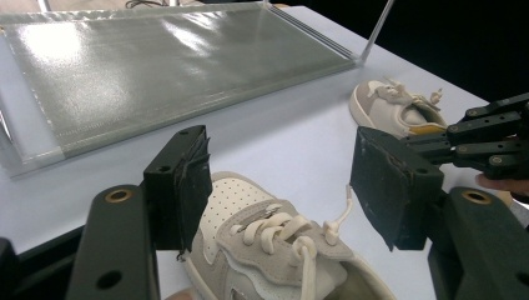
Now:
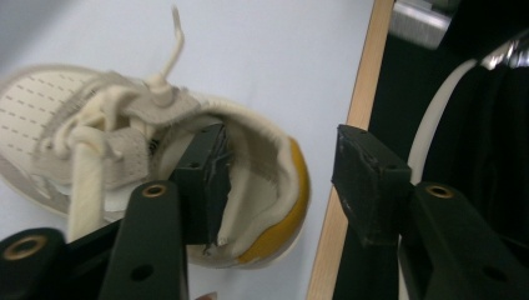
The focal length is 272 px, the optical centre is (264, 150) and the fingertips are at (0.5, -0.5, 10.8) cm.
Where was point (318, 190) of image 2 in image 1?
out of view
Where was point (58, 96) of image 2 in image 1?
[245, 199]
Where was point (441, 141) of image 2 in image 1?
out of view
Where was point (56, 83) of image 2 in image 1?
[247, 190]
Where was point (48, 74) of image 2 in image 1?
[243, 182]
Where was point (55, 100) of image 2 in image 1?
[243, 201]
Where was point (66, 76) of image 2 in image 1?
[254, 189]
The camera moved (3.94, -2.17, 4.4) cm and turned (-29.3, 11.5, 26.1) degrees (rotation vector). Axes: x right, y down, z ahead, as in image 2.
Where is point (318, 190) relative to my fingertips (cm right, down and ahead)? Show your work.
In image 1: out of view, so can't triangulate
Estimated depth ≈ 16.7 cm
Right of the camera = (x - centre x) * depth / focal length = (318 - 264) * 16.7 / 272 = 3.3 cm
Down from the camera = (y - centre y) * depth / focal length = (190 - 150) * 16.7 / 272 = 2.5 cm
From the fingertips = (right, down, depth) - fingertips = (3.3, 2.5, 16.7) - (0.5, -0.5, 10.8) = (2.8, 3.0, 5.9) cm
Would closing now pinch that exact spot? no
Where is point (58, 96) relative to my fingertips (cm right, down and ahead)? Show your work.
In image 1: (245, 199)
Lens distortion: small
With the camera's turn undone = (245, 199) rotated by (29.3, -11.5, -26.1) degrees = (180, 77)
Shift in x = 180 - 58 = 122 px
Pixels from centre = 180 - 264 = -84 px
Depth = (focal length * move right - pixels from centre * move ahead) / shift = (272 * 3.94 - (-84) * 4.4) / 122 = (1071.68 - (-369.6)) / 122 = 1441.28 / 122 = 11.8 cm
Right of the camera ≈ -9.1 cm
Down from the camera ≈ -2.3 cm
From the fingertips = (right, down, depth) - fingertips = (-9.1, -2.3, 11.8) - (0.5, -0.5, 10.8) = (-9.6, -1.8, 1.0) cm
Would closing now pinch that exact spot? no
